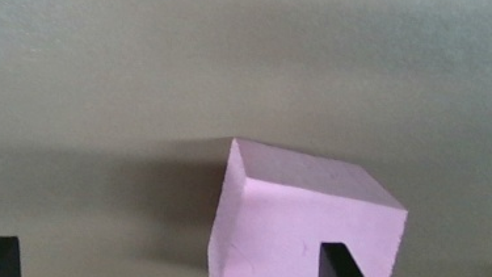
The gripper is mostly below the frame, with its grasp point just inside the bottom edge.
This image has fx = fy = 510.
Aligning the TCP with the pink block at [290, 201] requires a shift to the right.
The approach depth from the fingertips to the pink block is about 0.026 metres.
